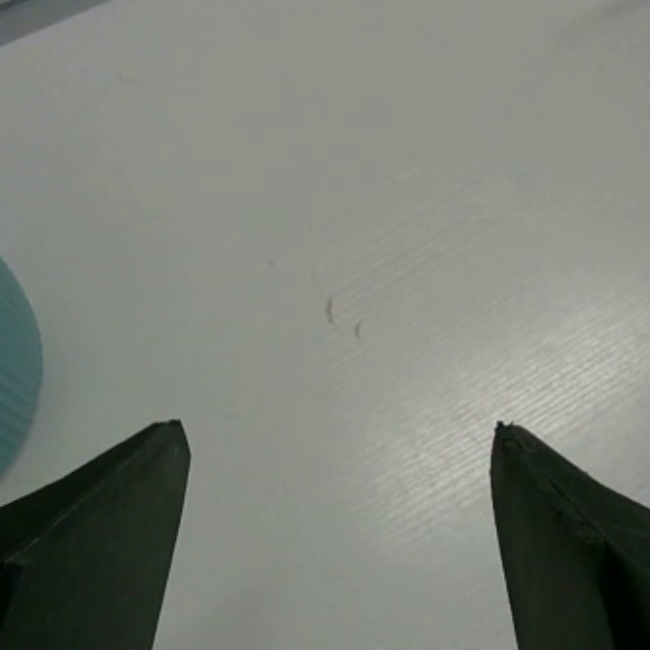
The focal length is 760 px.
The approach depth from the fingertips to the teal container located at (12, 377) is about 9.7 cm.
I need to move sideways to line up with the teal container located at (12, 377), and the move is 12.7 cm left.
